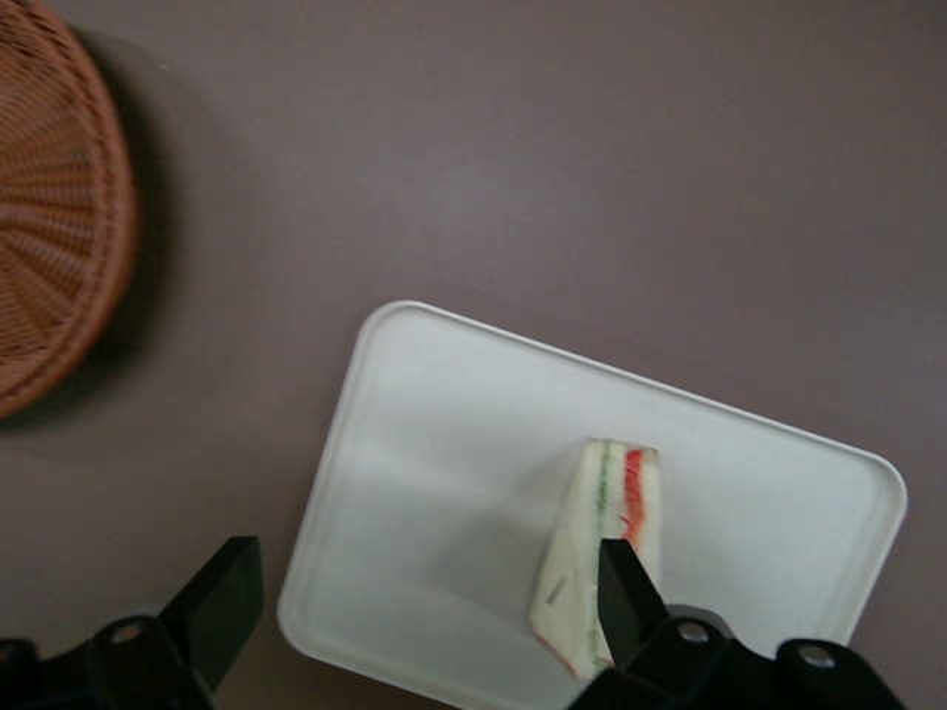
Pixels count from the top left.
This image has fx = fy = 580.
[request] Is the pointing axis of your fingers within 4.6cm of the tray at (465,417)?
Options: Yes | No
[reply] Yes
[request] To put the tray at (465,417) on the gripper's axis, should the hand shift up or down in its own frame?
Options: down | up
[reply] down
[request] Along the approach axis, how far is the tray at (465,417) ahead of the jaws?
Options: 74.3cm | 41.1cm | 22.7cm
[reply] 22.7cm
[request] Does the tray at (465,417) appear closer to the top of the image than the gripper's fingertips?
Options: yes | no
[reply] yes
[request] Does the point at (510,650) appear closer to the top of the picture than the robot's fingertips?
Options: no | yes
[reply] no
